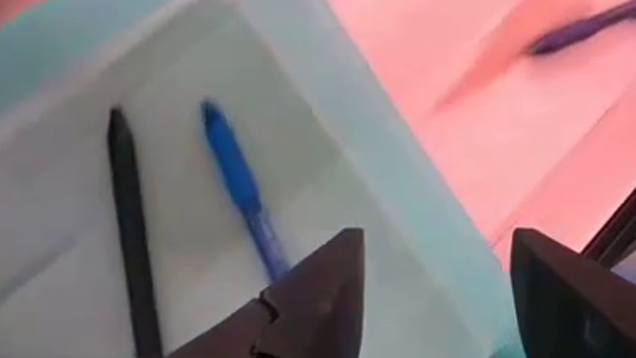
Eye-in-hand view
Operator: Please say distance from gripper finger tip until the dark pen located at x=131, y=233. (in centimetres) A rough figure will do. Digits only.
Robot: 16
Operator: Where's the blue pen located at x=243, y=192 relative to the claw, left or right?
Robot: left
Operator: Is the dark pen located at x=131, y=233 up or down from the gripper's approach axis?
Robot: down
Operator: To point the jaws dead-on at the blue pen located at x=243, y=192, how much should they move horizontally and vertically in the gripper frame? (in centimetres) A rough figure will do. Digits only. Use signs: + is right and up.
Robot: [-8, -4]
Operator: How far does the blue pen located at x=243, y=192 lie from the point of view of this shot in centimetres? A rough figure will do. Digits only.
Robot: 24
